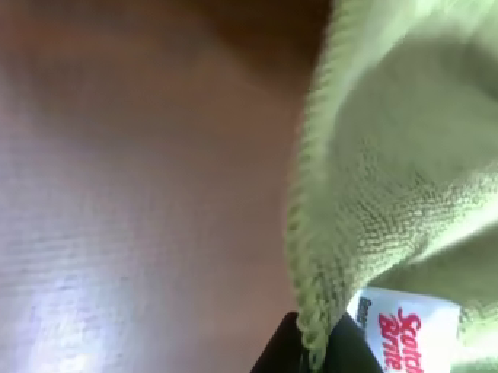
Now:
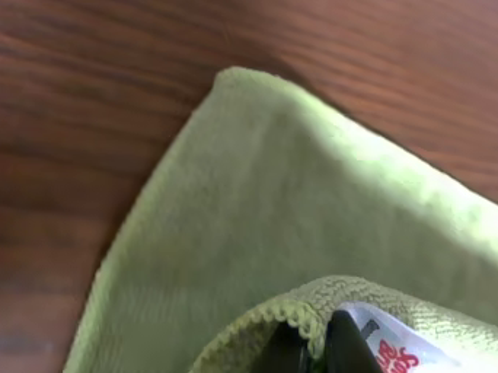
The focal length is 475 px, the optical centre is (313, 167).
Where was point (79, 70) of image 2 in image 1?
out of view
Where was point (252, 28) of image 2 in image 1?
out of view
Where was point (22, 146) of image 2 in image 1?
out of view
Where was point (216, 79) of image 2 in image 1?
out of view
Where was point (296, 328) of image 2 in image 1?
on the gripper
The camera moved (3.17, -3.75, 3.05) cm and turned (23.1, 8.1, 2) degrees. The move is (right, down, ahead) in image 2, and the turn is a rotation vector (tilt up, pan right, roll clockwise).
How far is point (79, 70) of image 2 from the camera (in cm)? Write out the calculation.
In image 1: out of view, so can't triangulate
Depth ≈ 13.1 cm
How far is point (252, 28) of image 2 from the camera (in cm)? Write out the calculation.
In image 1: out of view, so can't triangulate
Depth ≈ 16.4 cm
